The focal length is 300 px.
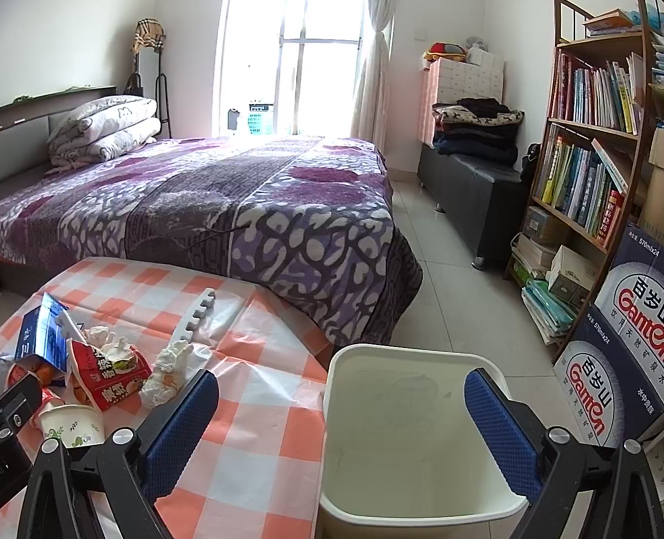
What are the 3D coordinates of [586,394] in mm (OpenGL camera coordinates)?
(614, -291, -490)

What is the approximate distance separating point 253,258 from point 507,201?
91.9 centimetres

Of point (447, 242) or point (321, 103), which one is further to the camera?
point (321, 103)

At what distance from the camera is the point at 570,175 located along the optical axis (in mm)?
723

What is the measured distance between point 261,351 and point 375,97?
2233 millimetres

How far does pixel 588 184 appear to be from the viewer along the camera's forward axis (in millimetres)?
642

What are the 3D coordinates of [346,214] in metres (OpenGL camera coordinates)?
(0.025, 0.097, -0.525)

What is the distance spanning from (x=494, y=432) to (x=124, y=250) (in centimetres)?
68.3

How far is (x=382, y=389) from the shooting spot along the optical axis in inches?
15.29

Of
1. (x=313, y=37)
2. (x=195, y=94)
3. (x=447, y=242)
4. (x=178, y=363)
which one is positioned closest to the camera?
(x=178, y=363)

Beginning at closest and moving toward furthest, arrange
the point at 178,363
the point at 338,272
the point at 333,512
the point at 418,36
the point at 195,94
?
the point at 333,512 → the point at 178,363 → the point at 338,272 → the point at 418,36 → the point at 195,94

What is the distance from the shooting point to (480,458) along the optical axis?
0.999 ft

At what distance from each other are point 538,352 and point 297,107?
2.411 metres

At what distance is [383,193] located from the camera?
72.6 centimetres

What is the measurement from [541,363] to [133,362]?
3.055 feet

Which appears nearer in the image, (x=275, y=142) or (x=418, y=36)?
(x=275, y=142)

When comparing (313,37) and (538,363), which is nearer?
(538,363)

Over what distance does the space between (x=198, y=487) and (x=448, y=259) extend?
1.192 metres

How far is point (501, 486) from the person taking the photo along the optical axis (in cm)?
23.5

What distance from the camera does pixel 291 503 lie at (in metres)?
0.191

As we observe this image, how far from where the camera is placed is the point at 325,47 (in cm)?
201.5

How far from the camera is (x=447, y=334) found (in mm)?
792

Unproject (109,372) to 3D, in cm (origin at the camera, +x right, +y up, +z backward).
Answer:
(-23.2, -10.1, -23.8)
